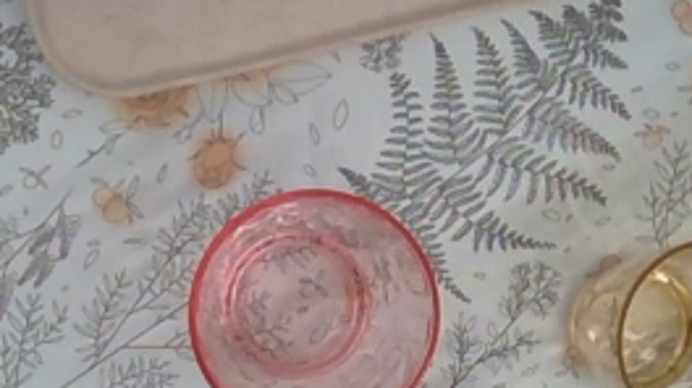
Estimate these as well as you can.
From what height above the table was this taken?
43.0 cm
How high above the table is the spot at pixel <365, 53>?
0.0 cm
